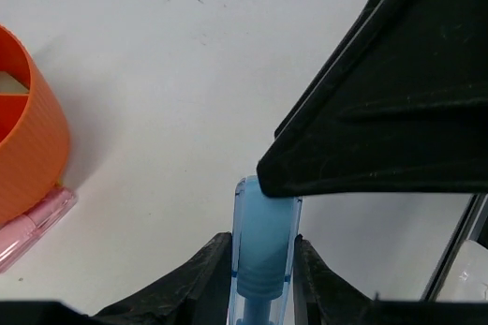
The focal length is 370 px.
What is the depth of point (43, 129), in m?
0.262
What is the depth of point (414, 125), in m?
0.106
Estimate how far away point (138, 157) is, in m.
0.340
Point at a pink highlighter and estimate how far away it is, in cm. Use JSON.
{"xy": [28, 230], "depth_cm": 29.0}
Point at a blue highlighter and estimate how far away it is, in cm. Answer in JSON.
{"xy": [264, 226], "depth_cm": 14.2}
